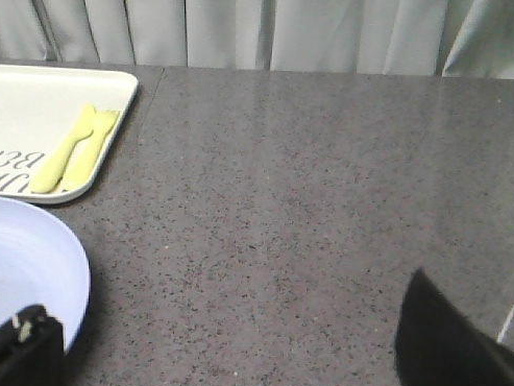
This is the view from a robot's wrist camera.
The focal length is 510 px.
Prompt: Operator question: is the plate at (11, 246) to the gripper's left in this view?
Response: Yes.

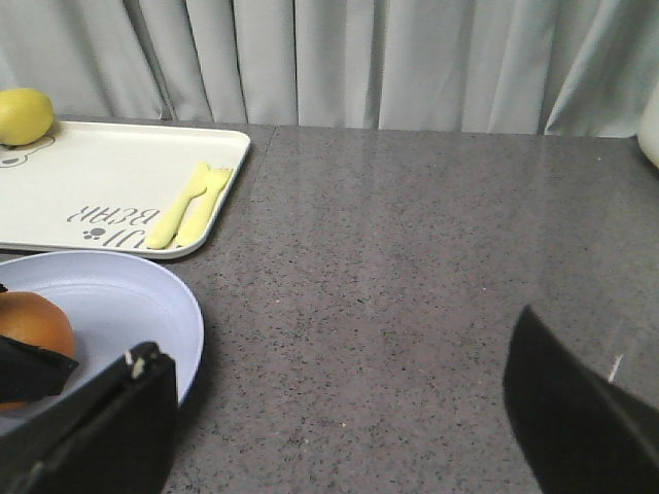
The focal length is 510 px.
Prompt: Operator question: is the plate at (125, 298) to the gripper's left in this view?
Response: Yes.

